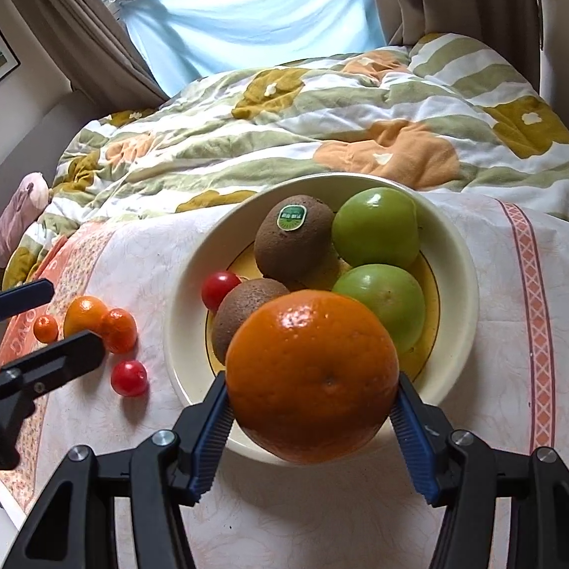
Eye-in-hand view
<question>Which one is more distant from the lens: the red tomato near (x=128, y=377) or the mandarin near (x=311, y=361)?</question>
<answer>Looking at the red tomato near (x=128, y=377) and the mandarin near (x=311, y=361), the one further back is the red tomato.</answer>
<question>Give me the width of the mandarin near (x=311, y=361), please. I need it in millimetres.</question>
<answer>In reality, the mandarin near (x=311, y=361) is 54 mm wide.</answer>
